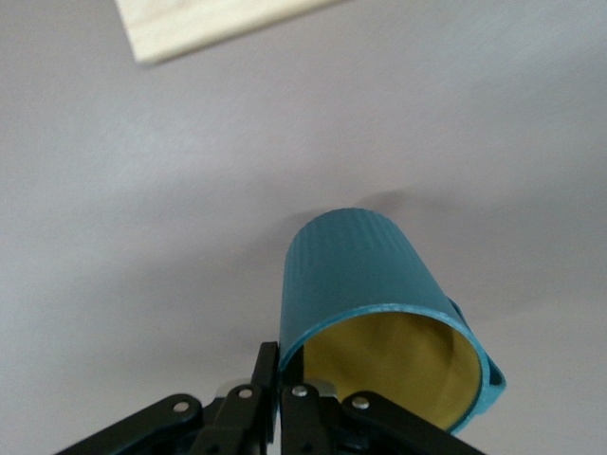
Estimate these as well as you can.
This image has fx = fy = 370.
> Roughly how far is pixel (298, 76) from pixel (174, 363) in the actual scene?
Roughly 26.5 cm in a straight line.
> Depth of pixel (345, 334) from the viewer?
Approximately 21.4 cm.
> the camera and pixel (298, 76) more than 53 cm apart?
No
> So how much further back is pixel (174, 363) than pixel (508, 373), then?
Around 5.5 cm, I think.
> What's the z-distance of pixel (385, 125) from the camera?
23.5 cm from the camera.
